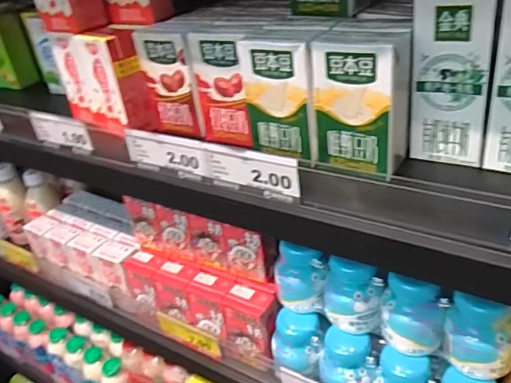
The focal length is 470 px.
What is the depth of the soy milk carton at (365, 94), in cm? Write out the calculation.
Opposite edges: (363, 28), (357, 174)
Physical size ≈ 11.4 cm
Apparent size = √((363 − 357)² + (174 − 28)²) = 146 px
Distance from the camera = focal length × physical size ÷ apparent size = 470 × 11.4 ÷ 146 = 36.7 cm
